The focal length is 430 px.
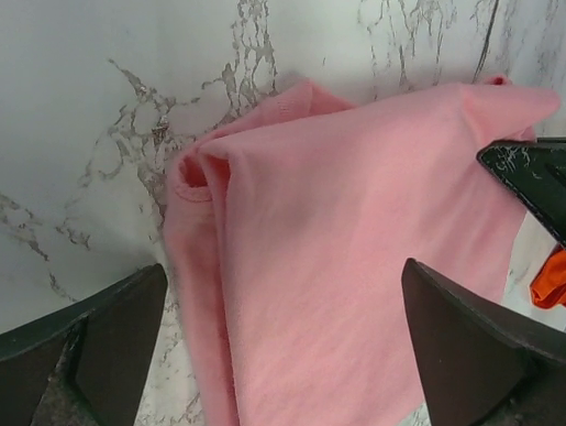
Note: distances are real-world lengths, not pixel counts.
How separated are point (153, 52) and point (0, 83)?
0.040m

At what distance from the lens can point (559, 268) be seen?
463 mm

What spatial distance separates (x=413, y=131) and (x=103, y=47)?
12.4 cm

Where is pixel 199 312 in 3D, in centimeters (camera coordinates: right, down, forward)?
(-3.1, 3.7, 16.1)

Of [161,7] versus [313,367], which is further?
[313,367]

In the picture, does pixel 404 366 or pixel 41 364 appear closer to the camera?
pixel 41 364

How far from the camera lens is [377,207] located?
0.185 m

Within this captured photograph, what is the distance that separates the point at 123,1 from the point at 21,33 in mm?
27

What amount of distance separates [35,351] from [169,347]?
0.097 m

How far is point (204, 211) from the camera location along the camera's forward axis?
14.4 cm

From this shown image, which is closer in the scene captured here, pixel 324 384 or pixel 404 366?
pixel 324 384

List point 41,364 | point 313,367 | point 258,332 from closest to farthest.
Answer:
point 41,364
point 258,332
point 313,367

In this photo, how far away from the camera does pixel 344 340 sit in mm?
203

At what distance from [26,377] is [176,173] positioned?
0.081 m

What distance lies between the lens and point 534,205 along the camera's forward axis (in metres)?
0.249

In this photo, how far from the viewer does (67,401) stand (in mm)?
83

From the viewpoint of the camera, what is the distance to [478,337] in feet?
0.294

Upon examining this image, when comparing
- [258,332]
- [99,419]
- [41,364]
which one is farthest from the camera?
[258,332]

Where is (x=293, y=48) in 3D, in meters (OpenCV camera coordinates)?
(0.004, -0.059, 0.155)

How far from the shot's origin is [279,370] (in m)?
0.179

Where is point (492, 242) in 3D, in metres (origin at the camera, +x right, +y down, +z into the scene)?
(0.135, 0.019, 0.274)

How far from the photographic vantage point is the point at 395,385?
0.818 ft

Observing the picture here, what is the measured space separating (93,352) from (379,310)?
0.154 metres
